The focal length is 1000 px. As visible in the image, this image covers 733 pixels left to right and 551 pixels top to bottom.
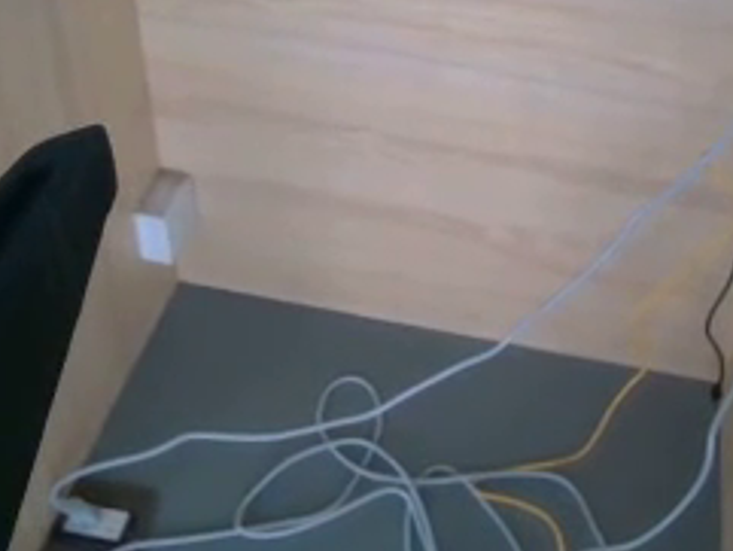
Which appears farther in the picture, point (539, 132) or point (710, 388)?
point (710, 388)

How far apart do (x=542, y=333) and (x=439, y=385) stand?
0.489 ft

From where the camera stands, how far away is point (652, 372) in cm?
125.7

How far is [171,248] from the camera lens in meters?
1.20

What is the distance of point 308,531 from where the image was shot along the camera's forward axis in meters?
1.16

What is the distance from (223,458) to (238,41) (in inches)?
19.38

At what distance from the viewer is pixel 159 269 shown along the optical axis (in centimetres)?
129.0

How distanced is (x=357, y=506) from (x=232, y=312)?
317 millimetres

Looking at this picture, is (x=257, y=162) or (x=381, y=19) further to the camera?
(x=257, y=162)

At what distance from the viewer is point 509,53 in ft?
3.22

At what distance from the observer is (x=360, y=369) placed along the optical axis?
4.195 feet

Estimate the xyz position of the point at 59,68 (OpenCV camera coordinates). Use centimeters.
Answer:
(-27.8, -19.0, 92.2)

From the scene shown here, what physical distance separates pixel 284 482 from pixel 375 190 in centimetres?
35.6

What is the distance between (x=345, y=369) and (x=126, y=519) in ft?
1.01

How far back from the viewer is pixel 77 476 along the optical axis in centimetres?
120.6

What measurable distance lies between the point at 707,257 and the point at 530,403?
0.933ft

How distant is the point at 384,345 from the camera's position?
129.7cm

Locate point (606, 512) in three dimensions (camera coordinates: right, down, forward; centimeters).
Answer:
(27.8, 27.1, 115.4)

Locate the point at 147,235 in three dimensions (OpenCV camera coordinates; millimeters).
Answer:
(-250, -47, 1182)

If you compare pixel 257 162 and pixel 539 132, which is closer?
pixel 539 132

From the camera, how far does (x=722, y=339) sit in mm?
1191
